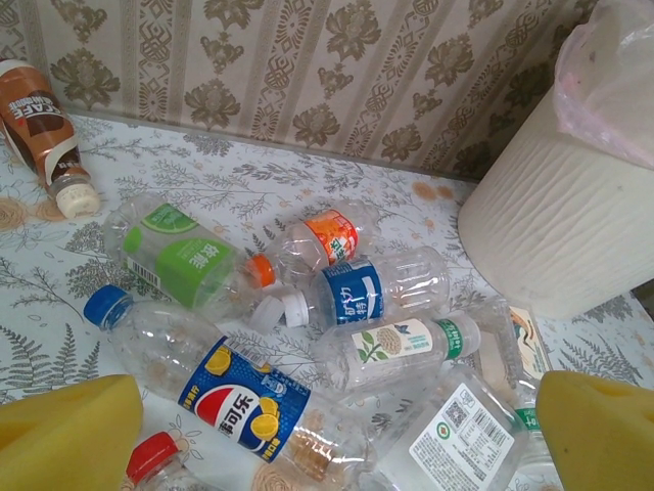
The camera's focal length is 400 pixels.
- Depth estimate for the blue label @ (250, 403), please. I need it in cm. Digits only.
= 26.4
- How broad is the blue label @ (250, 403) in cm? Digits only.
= 7.5
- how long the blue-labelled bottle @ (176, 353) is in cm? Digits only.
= 23.2
